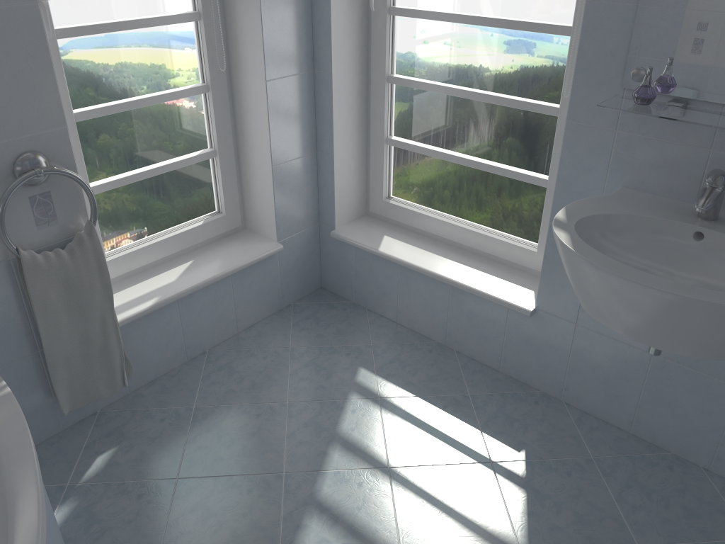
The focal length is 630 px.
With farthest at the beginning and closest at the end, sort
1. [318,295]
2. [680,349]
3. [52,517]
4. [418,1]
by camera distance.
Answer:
[318,295] > [418,1] > [52,517] > [680,349]

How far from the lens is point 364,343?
2590mm

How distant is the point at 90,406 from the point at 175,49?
1.29 metres

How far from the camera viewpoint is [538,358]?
2284mm

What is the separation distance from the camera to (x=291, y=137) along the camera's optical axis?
251cm

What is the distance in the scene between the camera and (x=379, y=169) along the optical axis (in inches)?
107

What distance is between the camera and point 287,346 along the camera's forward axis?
2568 mm

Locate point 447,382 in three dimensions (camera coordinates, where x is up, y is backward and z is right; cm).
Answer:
(-42, -237, 32)

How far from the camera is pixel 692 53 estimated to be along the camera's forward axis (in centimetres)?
159

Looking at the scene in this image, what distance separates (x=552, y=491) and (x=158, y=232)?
1676mm

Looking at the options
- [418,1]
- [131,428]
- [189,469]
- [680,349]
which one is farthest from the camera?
[418,1]

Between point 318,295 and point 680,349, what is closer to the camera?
point 680,349

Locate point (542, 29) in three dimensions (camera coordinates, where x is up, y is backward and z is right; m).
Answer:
(0.78, -2.03, 0.58)

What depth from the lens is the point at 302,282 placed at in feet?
9.39

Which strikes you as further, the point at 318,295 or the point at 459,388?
the point at 318,295

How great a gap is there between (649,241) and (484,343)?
2.86 feet

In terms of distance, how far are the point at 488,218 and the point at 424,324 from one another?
51cm

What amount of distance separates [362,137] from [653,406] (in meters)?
1.53

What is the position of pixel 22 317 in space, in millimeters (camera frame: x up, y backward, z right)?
(-139, -1908, -1034)

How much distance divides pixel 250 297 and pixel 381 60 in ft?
3.62

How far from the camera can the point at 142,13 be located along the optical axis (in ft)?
6.87

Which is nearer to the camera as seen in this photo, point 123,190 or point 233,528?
point 233,528

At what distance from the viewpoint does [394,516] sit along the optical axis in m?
1.84
